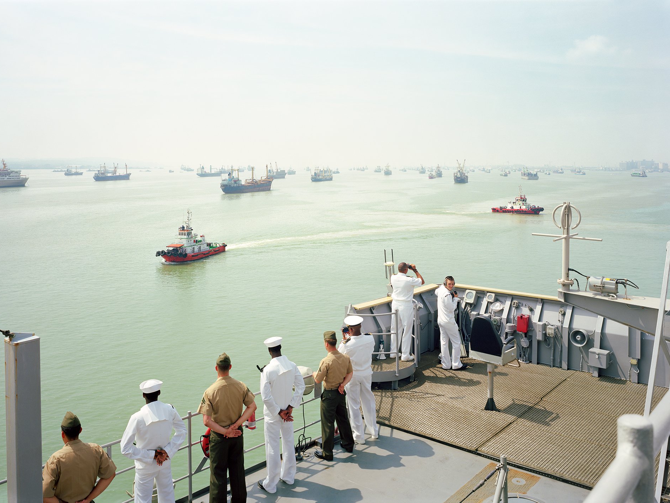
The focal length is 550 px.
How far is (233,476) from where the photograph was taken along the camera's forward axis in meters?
5.59

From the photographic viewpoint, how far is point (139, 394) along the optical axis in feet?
69.7

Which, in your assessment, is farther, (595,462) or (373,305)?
(373,305)

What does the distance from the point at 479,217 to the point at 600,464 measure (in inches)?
2993

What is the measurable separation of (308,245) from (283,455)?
51607 millimetres

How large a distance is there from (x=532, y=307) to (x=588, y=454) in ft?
11.6

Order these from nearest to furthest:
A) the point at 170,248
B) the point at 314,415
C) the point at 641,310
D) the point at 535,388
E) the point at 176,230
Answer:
the point at 641,310, the point at 535,388, the point at 314,415, the point at 170,248, the point at 176,230

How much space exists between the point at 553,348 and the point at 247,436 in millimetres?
9803

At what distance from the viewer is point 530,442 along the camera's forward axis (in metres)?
6.97

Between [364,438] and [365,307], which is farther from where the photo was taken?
[365,307]

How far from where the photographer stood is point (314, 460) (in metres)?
6.80

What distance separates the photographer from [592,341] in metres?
9.09

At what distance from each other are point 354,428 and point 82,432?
13758 millimetres

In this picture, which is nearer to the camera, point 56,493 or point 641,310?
point 56,493

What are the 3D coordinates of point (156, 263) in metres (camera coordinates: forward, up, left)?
(52.51, -1.15, 17.25)

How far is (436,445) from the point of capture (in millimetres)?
7046

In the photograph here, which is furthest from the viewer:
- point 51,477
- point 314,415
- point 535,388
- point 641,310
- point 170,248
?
point 170,248

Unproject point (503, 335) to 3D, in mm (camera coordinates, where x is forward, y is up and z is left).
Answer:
(9887, -1505, -3038)

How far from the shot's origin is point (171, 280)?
45624 millimetres

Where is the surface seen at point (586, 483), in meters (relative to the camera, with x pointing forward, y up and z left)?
(6.00, -2.53, -2.74)

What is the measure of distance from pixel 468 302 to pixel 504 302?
0.64 metres

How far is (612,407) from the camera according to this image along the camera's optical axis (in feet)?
26.1

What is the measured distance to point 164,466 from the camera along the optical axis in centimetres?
534
